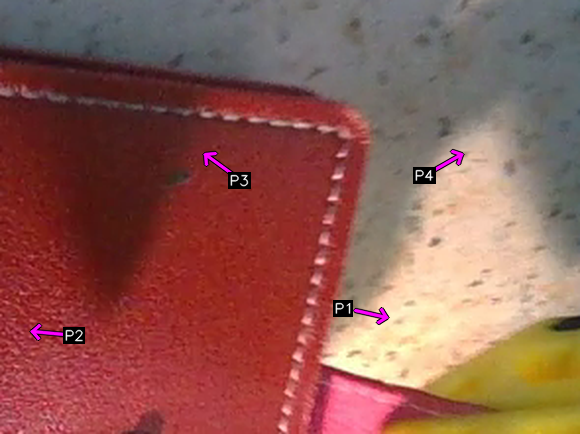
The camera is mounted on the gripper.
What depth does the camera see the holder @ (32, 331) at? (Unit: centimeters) 9.5 cm.
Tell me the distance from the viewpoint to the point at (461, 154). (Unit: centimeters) 14.0 cm.
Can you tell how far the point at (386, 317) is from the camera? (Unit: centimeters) 14.7 cm.
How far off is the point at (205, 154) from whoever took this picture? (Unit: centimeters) 9.3 cm.
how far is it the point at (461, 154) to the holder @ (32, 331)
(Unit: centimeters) 8.2 cm.
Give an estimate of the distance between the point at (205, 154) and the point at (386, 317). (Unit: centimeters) 6.6 cm.
